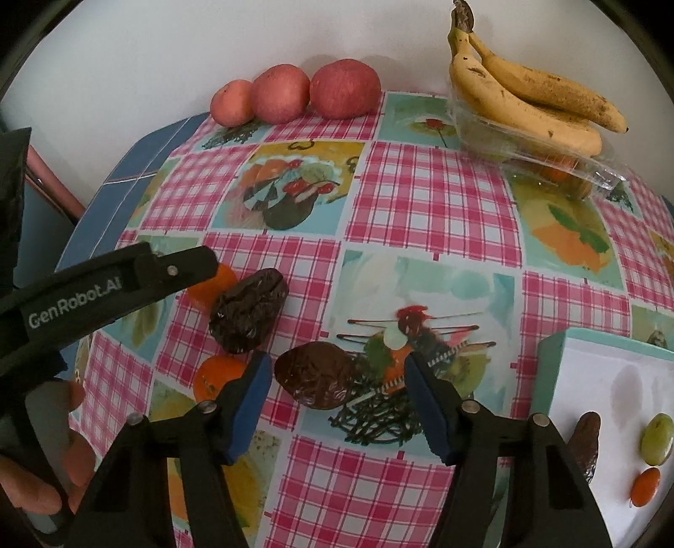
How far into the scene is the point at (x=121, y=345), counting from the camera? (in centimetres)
It's roughly 17.6 cm from the lens.
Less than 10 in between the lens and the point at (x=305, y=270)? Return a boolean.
True
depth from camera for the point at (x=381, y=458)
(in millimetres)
It's 118 mm away.
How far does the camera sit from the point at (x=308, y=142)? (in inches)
Estimated at 9.0 in.
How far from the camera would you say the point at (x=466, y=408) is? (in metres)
Estimated at 0.065 m.
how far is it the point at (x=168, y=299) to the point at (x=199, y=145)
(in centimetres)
I get 23.3 cm.
